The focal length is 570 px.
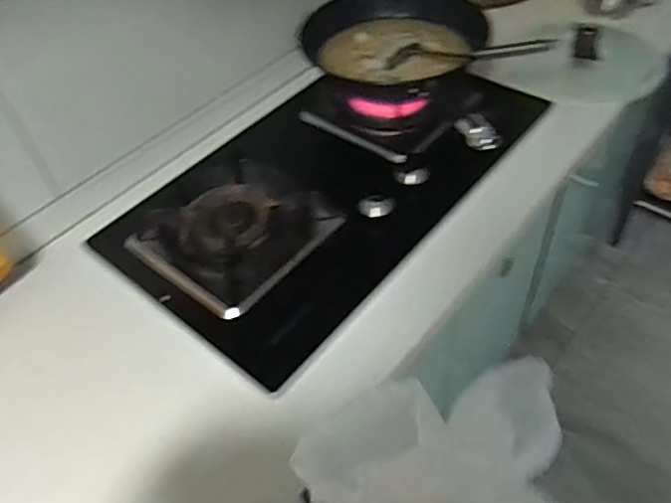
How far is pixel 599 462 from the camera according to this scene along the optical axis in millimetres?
1467

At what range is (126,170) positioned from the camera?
3.186ft

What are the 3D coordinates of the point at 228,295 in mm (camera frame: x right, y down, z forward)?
(-149, 62, 792)

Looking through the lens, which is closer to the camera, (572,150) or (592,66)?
(572,150)

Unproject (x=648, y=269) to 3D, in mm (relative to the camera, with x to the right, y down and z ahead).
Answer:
(917, 54, 1665)

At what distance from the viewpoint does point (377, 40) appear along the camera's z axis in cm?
100.7

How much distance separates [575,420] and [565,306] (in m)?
0.398

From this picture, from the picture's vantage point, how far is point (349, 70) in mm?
970

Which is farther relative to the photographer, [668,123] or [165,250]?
[668,123]

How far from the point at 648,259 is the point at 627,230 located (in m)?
0.113

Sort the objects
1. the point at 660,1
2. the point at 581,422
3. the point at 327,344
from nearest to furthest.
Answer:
the point at 327,344
the point at 660,1
the point at 581,422

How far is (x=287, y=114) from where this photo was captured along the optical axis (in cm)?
106.0

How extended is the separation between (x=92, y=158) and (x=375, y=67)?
0.492 meters

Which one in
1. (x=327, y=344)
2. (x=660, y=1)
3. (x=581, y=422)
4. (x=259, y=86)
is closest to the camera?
(x=327, y=344)

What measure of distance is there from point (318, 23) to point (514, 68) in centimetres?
39.4

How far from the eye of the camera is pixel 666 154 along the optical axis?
159.9 centimetres

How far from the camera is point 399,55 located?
980 mm

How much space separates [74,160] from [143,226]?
0.156 metres

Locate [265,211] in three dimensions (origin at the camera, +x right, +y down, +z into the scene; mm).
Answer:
(-106, -61, 857)

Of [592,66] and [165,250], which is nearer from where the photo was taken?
[165,250]

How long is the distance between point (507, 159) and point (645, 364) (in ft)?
2.825

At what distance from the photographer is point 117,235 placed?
0.888 m

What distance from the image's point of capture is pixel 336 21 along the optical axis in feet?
3.345
